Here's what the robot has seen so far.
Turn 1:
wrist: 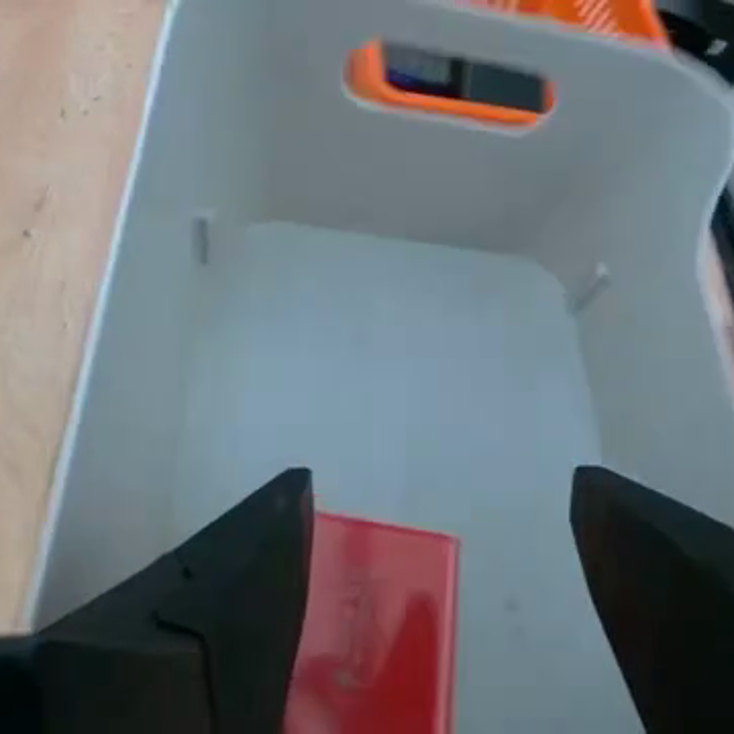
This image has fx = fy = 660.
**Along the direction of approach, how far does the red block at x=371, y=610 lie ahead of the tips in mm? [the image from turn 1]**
22 mm

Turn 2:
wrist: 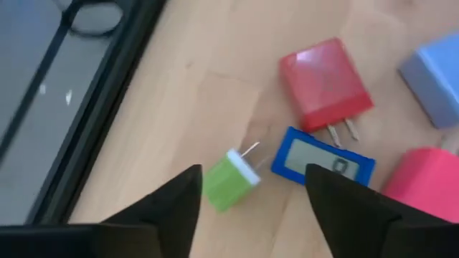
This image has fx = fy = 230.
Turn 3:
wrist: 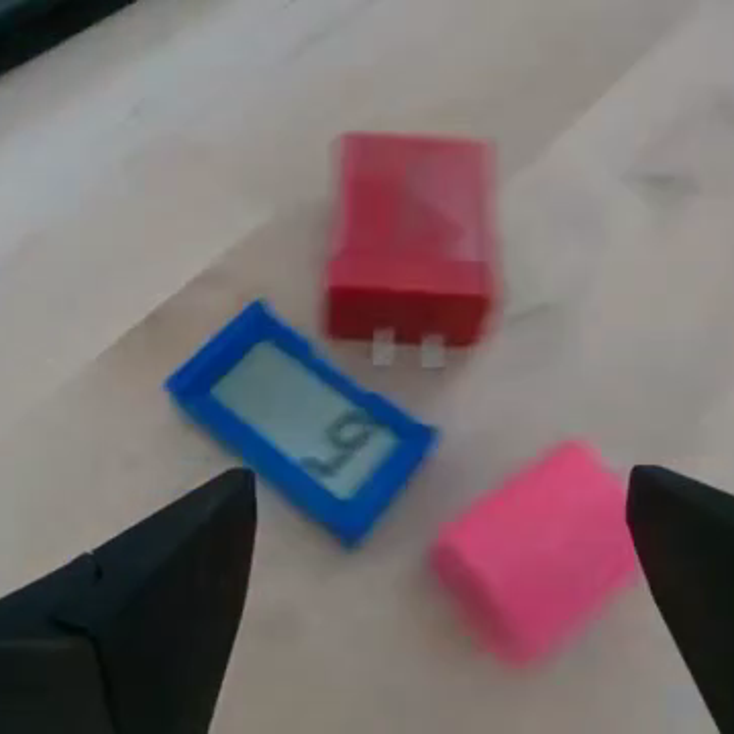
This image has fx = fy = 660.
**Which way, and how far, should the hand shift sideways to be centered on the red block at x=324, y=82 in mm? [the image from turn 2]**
50 mm to the right

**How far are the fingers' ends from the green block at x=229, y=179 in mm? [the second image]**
39 mm

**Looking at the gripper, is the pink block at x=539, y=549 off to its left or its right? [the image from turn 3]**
Right

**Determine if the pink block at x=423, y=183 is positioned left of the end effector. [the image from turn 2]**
No

